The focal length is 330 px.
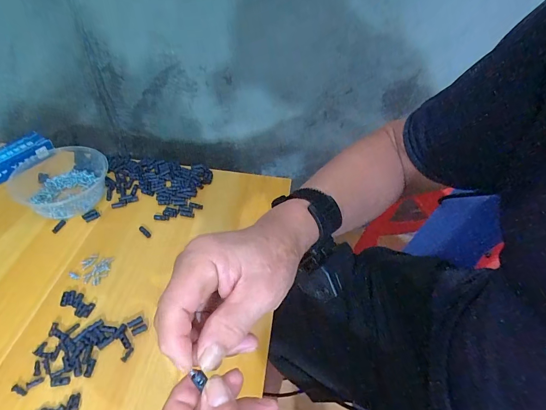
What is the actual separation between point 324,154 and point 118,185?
0.659 meters

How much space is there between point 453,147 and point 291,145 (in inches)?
27.13

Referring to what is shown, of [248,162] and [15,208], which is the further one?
[248,162]

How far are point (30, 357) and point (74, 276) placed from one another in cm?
10.5

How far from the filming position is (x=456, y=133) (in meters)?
0.324

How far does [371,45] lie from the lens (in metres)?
0.751

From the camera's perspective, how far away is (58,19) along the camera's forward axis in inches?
25.57

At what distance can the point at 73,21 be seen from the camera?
655 millimetres

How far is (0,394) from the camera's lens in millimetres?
321

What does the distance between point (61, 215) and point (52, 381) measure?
0.782 feet

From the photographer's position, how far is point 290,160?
1.046 m

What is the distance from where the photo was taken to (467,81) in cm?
30.6

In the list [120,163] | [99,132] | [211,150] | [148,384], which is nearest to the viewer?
[148,384]

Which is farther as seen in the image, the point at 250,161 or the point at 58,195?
the point at 250,161

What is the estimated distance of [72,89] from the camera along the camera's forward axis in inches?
29.44

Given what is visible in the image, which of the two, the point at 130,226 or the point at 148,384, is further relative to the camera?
the point at 130,226

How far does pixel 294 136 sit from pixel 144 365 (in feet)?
2.477

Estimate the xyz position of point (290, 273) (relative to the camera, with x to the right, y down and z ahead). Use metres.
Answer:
(0.012, 0.048, 0.233)

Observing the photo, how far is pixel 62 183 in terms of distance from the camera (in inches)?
20.56

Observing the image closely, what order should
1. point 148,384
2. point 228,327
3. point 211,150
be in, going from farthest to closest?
point 211,150
point 148,384
point 228,327

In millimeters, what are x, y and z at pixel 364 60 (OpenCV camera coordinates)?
(209, -337, 784)

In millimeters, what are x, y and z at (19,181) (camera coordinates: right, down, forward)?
(-428, -40, 515)

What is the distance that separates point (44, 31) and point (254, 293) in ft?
2.500
